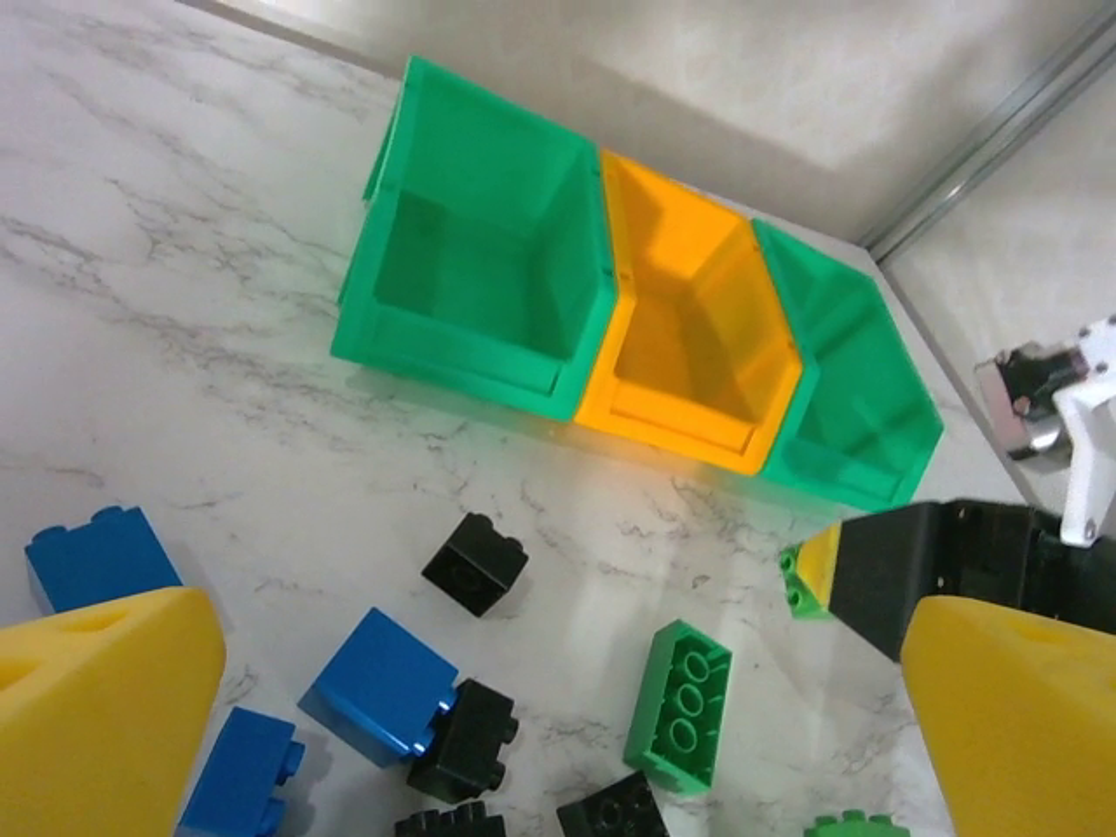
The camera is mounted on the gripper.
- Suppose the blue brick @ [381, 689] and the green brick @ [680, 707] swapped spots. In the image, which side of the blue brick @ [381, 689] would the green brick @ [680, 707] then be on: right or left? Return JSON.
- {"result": "left"}
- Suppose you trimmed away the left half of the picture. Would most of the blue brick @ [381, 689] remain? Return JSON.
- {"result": "no"}
